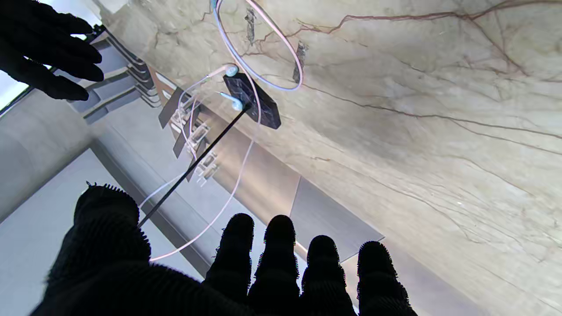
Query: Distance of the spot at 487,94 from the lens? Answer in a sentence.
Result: The depth of the spot at 487,94 is 11.4 centimeters.
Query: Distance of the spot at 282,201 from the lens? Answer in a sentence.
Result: The depth of the spot at 282,201 is 55.3 centimeters.
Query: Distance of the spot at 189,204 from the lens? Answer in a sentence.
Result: The depth of the spot at 189,204 is 59.2 centimeters.
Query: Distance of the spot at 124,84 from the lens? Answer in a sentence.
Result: The depth of the spot at 124,84 is 82.4 centimeters.
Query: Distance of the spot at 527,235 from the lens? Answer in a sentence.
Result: The depth of the spot at 527,235 is 17.0 centimeters.
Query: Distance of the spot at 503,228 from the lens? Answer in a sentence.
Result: The depth of the spot at 503,228 is 18.3 centimeters.
